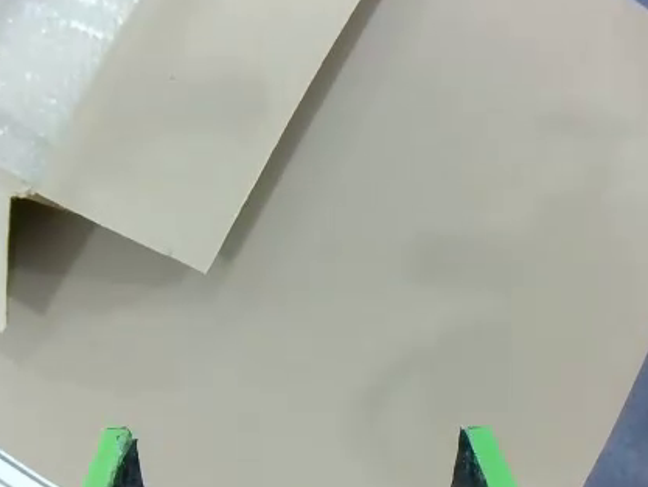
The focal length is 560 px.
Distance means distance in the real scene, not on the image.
A straight line from point [581, 52] to point [148, 227] would be 15 in long.
The estimated depth of point [148, 227] from the camera is 14 in.
Between point [156, 265] and point [61, 190], the one lying at greater depth is point [156, 265].
From point [61, 190] to point [156, 265] it is 4 in.
Point [199, 204] is at a depth of 14 in.
The vector from point [199, 204] to point [313, 358] has a length of 5 in.
The estimated depth of point [313, 358] from the camera is 16 in.
